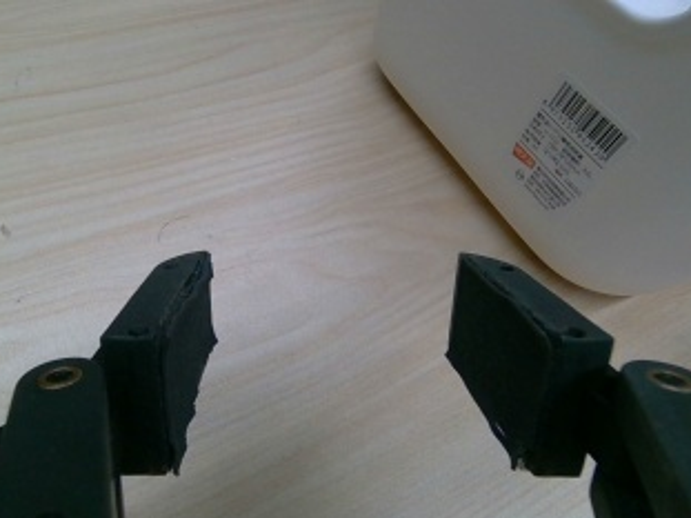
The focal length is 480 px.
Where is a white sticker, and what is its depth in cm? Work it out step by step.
Pixel: (572, 138)
Edges: (528, 185), (601, 107)
Apparent span = sqrt((601 - 528)^2 + (185 - 107)^2) = 107 px
Real span ≈ 3.3 cm
Distance = focal length * real span / apparent span = 480 * 3.3 / 107 = 14.8 cm
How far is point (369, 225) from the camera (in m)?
0.184
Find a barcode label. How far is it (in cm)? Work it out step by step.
Pixel: (605, 138)
Edges: (558, 94), (616, 149)
Apparent span = sqrt((616 - 558)^2 + (149 - 94)^2) = 80 px
Real span ≈ 2.3 cm
Distance = focal length * real span / apparent span = 480 * 2.3 / 80 = 13.8 cm
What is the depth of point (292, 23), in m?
0.249
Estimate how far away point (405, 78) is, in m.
0.202
